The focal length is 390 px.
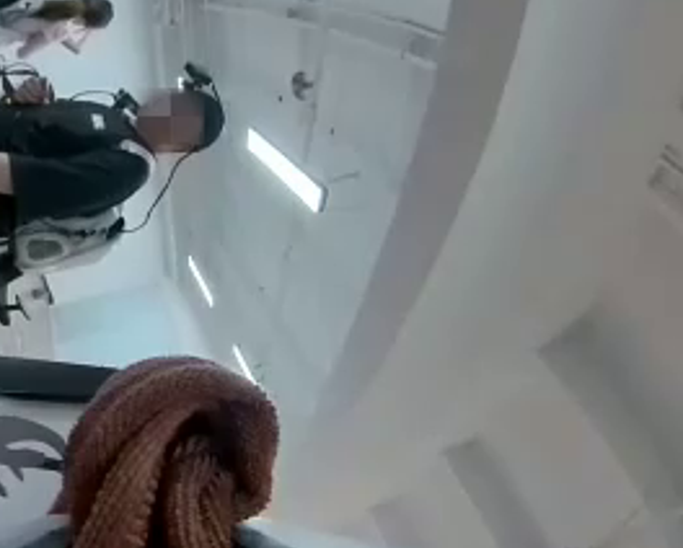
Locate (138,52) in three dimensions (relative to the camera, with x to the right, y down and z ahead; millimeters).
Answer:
(-2981, -3830, 5582)

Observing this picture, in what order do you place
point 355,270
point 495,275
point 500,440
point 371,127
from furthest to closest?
1. point 355,270
2. point 371,127
3. point 500,440
4. point 495,275

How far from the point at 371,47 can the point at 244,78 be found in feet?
8.770

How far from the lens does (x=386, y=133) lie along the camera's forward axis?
3562 millimetres

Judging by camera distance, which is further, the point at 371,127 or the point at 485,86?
the point at 371,127

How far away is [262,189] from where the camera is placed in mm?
5711

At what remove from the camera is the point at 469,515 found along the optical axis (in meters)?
3.320

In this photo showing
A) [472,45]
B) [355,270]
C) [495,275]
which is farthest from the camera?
[355,270]

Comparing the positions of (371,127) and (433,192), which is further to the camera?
(371,127)

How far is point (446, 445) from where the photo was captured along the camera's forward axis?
3.469 meters

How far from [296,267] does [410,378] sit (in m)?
3.795

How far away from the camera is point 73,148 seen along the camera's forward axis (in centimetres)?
94.2

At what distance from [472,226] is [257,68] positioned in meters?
4.642

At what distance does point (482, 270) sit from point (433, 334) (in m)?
0.316

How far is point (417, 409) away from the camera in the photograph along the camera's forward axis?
2.249 metres

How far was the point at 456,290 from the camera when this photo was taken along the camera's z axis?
145.5cm

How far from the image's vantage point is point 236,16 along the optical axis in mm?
4839

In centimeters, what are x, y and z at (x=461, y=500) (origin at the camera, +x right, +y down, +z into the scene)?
(119.4, 190.8, 338.6)

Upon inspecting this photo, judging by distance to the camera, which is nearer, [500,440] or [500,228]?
[500,228]

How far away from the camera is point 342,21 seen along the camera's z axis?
10.764 ft

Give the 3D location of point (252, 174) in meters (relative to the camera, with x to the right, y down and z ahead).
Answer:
(-1.243, -1.503, 5.813)

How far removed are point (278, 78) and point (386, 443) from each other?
4.110 m

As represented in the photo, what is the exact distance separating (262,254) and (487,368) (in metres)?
4.417
